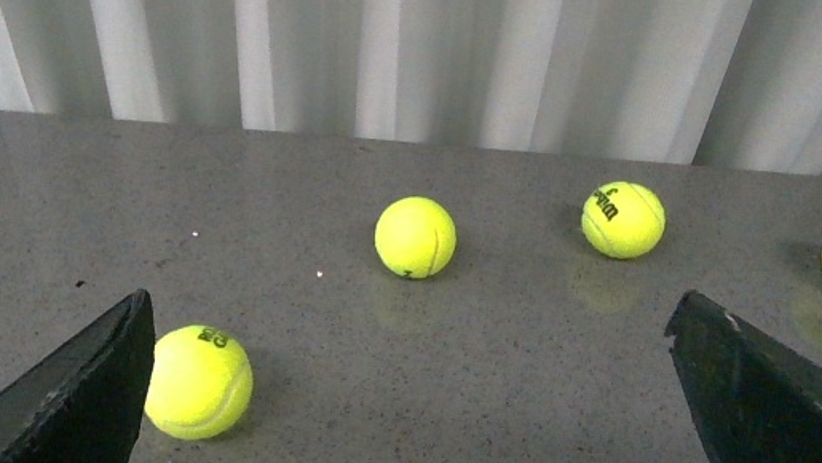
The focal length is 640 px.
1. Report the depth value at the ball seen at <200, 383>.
0.36 m.
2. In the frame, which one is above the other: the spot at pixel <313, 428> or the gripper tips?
The gripper tips.
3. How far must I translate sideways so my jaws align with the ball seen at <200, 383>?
Left: 0.09 m.
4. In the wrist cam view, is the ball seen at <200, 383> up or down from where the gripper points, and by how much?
Down: 0.21 m.
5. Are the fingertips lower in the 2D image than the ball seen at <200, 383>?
No.
